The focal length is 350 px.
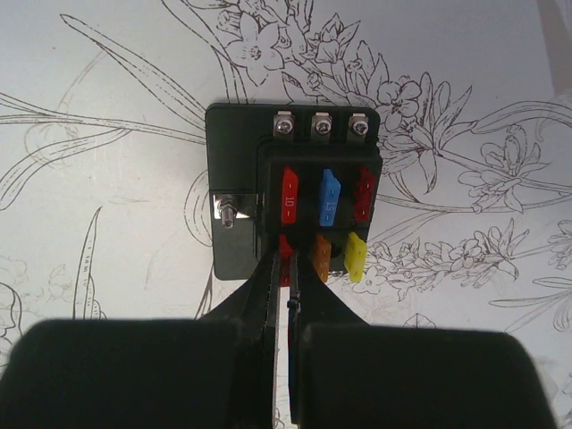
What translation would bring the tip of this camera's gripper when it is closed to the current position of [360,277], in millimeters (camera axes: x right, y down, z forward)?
(36, 8, 1)

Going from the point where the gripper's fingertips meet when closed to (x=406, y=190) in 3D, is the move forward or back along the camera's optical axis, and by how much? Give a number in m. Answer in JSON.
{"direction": "forward", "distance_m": 0.021}

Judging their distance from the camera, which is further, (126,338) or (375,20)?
(375,20)

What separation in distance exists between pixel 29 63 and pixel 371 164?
0.414 feet

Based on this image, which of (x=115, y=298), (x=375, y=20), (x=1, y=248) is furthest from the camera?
(x=115, y=298)

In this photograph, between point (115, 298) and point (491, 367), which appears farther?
point (115, 298)

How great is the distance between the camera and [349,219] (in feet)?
0.472

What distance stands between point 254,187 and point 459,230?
0.115 m

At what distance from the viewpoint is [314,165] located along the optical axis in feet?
0.428

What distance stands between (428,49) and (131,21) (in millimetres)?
111

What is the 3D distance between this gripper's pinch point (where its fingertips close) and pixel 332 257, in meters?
0.025

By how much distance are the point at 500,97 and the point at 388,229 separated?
0.253ft

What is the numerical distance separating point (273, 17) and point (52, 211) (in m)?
0.120

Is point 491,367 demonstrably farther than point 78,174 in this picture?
No

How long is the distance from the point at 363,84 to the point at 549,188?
121 mm

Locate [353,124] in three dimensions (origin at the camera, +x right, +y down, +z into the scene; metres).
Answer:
(0.025, -0.036, 0.138)

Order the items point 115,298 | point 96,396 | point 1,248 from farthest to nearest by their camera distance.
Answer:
1. point 115,298
2. point 1,248
3. point 96,396

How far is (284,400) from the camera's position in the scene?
0.244m

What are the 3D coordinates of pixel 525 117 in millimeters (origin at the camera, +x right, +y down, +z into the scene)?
(109, -45, 159)

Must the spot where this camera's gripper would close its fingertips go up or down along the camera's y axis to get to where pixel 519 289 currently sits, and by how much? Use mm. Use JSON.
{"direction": "down", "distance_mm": 28}

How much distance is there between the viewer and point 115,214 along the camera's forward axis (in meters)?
0.154

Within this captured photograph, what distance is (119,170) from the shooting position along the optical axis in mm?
144

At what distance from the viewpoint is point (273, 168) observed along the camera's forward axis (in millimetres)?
129

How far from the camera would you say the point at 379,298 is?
8.06 inches

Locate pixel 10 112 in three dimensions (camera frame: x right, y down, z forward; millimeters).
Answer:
(-102, -38, 127)

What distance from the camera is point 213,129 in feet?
0.444

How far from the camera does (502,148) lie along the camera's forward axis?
0.166 metres
